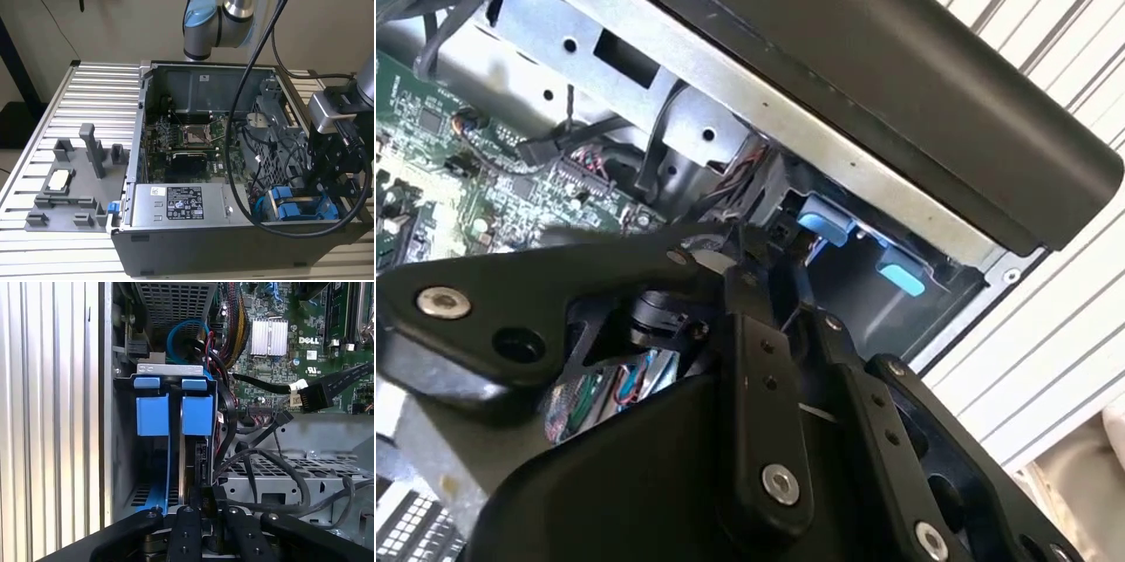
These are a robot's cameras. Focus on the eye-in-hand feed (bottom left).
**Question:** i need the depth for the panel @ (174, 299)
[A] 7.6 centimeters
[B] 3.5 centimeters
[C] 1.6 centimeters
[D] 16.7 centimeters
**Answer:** [D]

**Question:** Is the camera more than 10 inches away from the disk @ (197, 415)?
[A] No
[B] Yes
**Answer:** [A]

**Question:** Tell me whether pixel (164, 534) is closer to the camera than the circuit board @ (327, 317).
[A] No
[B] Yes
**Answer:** [B]

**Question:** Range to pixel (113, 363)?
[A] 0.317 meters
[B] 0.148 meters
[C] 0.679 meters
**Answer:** [B]

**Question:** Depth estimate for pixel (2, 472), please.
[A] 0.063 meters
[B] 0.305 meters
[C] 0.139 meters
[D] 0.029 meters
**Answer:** [B]

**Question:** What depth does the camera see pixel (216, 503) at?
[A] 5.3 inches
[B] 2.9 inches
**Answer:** [A]

